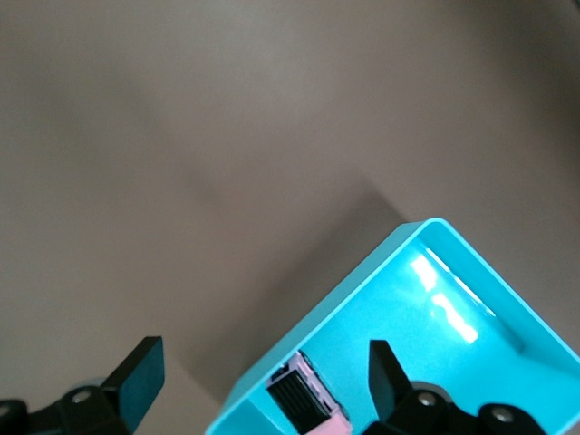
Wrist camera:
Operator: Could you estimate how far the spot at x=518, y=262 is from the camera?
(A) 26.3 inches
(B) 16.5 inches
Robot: B
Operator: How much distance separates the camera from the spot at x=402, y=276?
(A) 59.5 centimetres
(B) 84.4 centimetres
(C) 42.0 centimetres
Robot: C
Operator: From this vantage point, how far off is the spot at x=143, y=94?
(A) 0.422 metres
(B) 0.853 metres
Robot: A
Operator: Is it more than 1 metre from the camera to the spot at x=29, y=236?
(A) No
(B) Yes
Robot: A
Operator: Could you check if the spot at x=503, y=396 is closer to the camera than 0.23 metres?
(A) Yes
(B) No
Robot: B
